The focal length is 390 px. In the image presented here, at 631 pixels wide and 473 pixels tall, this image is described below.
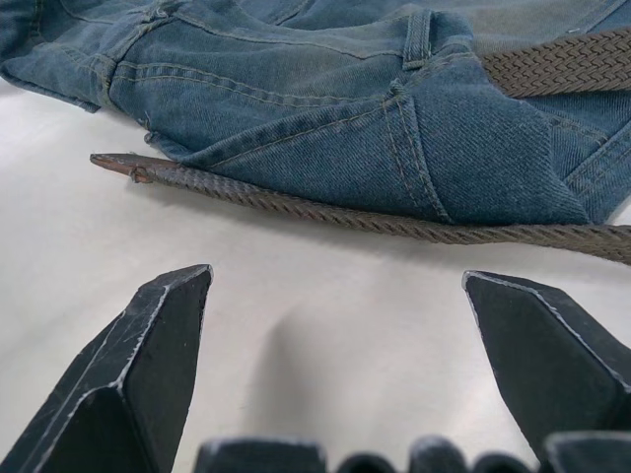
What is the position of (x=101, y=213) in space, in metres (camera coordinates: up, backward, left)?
(0.009, -0.167, 0.092)

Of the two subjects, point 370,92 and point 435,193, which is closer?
point 435,193

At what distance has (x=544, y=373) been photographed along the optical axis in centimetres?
7.0

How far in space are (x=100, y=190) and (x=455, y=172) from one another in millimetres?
150

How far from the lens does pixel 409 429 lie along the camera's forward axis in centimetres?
10.7

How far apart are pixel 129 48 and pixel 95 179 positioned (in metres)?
0.082

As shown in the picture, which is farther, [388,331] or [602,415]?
[388,331]

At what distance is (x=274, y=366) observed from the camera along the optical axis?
0.401 ft

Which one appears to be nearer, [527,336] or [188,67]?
[527,336]

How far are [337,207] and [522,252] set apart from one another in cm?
6.6

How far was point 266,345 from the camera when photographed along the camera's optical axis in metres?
0.127

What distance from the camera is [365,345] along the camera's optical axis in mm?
123

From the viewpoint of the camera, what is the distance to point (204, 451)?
5.0 centimetres

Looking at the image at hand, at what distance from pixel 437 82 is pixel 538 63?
6.5 cm

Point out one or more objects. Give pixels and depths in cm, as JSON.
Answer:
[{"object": "braided belt", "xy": [394, 223], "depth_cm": 14.0}]

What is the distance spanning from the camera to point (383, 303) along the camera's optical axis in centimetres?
13.1

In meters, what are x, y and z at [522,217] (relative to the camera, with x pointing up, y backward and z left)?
(0.006, -0.126, -0.068)

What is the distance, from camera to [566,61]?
16.8cm
